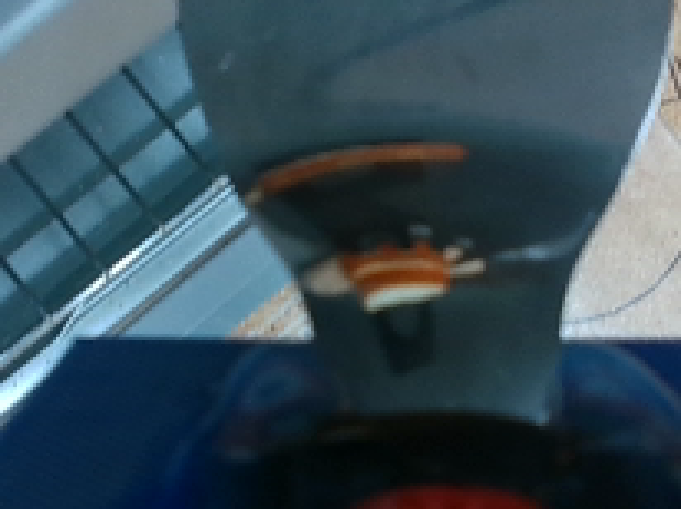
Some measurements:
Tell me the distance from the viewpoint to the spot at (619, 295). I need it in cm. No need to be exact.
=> Approximately 40cm
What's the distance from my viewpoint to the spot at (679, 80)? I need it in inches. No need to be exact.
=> Approximately 16in
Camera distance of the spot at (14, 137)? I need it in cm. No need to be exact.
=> Approximately 16cm
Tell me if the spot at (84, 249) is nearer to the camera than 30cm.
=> Yep
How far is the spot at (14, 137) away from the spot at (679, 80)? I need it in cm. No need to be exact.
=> Approximately 31cm
